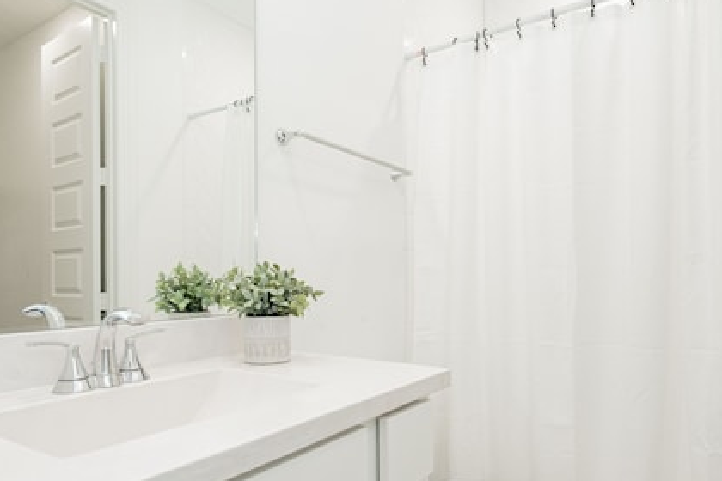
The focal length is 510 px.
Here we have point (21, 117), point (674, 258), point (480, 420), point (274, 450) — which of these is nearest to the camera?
point (274, 450)

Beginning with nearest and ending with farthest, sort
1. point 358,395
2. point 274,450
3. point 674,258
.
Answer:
point 274,450
point 358,395
point 674,258

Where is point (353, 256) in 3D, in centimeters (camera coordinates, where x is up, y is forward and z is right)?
(-6, 160, -2)

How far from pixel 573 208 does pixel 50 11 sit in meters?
1.34

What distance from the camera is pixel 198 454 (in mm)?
531

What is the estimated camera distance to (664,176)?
1369 mm

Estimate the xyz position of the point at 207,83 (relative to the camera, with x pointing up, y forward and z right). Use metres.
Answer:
(0.35, 1.21, -0.34)

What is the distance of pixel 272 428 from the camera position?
615 millimetres

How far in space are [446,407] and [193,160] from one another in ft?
3.88

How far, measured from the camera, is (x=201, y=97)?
1.19 m

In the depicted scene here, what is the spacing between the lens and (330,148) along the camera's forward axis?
5.00 feet

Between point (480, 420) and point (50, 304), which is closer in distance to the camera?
point (50, 304)

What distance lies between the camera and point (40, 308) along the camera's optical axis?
88 cm

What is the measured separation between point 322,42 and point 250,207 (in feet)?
1.89

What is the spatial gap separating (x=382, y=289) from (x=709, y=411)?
101 centimetres

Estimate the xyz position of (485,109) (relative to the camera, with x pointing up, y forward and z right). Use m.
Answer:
(0.44, 1.72, 0.43)

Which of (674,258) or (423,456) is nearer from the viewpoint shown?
(423,456)

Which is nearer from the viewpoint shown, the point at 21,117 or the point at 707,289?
the point at 21,117

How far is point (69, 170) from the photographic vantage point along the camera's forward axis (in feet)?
3.20

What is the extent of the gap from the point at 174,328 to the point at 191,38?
635 millimetres

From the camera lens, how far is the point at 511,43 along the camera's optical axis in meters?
1.69

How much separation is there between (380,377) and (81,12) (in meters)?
0.85

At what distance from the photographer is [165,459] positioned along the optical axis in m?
0.52
